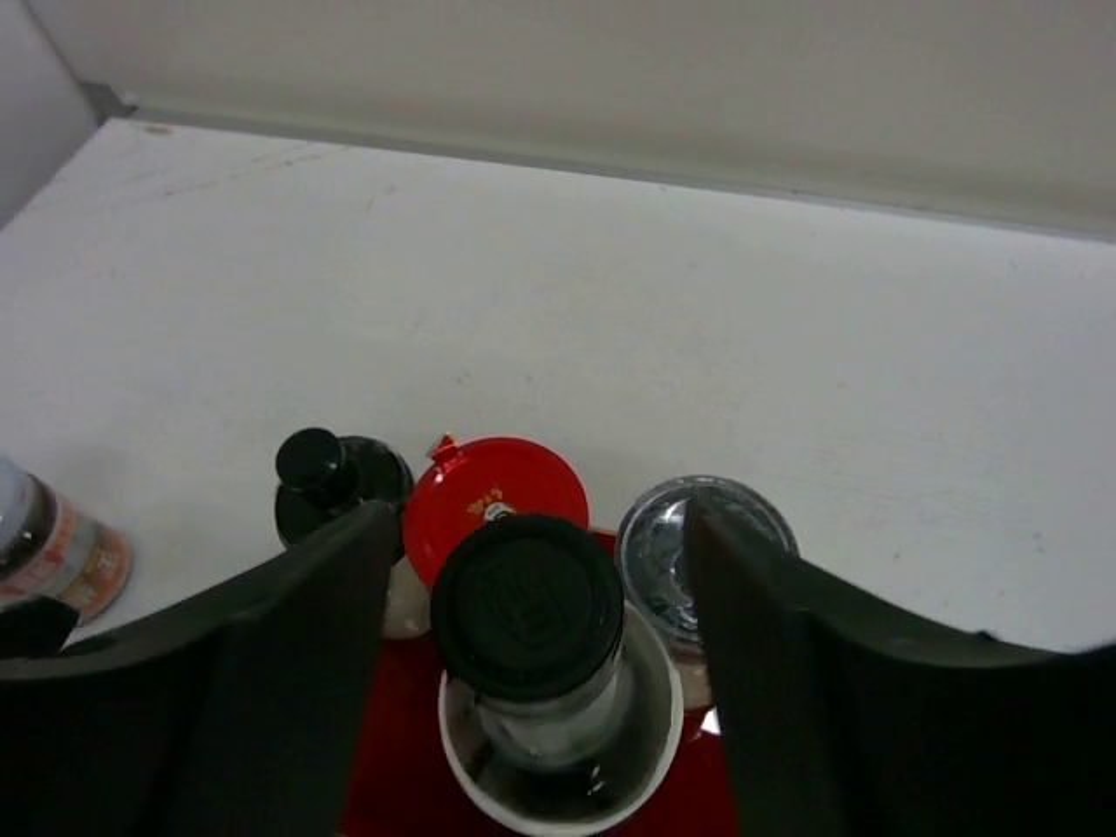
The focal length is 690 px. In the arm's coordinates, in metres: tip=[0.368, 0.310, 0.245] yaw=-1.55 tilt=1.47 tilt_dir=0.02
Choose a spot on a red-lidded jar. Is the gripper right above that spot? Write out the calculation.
Red-lidded jar: pixel (482, 480)
Where the gripper would land: (585, 720)
Error right in the picture: about -0.028 m
Error up in the picture: about 0.055 m
Picture right, in the arm's axes = (cos(yaw), sin(yaw)) = (cos(-1.55), sin(-1.55)) = (0.021, -1.000)
Picture up, in the arm's axes = (-sin(yaw), cos(yaw)) = (1.000, 0.021)
Move = error right * picture right + error up * picture up = -0.028 * (0.021, -1.000) + 0.055 * (1.000, 0.021) = (0.054, 0.029) m
Target = tip + move = (0.368, 0.310) + (0.054, 0.029) = (0.422, 0.339) m
Distance to move = sqrt(0.054^2 + 0.029^2) = 0.061 m
Lined up (within 0.02 m)? 0.061 >= 0.02, so no
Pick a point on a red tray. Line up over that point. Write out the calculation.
Red tray: pixel (405, 794)
Where the gripper would land: (585, 720)
Error right in the picture: about -0.085 m
Error up in the picture: about -0.030 m
Picture right, in the arm's axes = (cos(yaw), sin(yaw)) = (cos(-1.55), sin(-1.55)) = (0.021, -1.000)
Picture up, in the arm's axes = (-sin(yaw), cos(yaw)) = (1.000, 0.021)
Move = error right * picture right + error up * picture up = -0.085 * (0.021, -1.000) + (-0.030) * (1.000, 0.021) = (-0.032, 0.084) m
Target = tip + move = (0.368, 0.310) + (-0.032, 0.084) = (0.336, 0.394) m
Distance to move = sqrt((-0.032)^2 + 0.084^2) = 0.090 m
Already lined up (within 0.02 m)? 0.090 >= 0.02, so no
